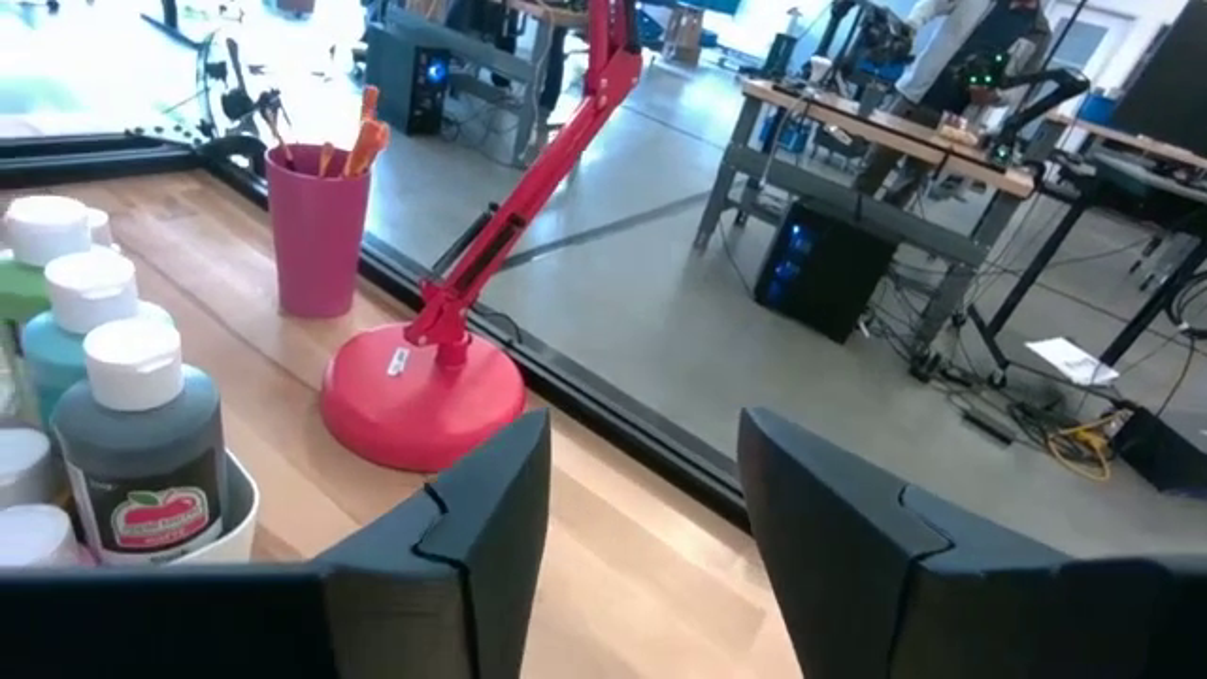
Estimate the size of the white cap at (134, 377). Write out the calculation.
Actual size ≈ 3.2 cm
Edge pixels: (130, 320), (137, 410)
Apparent size = √((137 − 130)² + (410 − 320)²) = 90 px
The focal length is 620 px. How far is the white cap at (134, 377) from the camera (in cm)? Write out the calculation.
Distance from the camera = focal length × actual size ÷ apparent size = 620 × 3.2 ÷ 90 = 22.0 cm
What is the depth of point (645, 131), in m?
4.75
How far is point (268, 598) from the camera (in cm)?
3.4
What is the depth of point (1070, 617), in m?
0.04
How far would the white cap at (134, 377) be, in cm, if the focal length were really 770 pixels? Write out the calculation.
Distance from the camera = focal length × actual size ÷ apparent size = 770 × 3.2 ÷ 90 = 27.4 cm
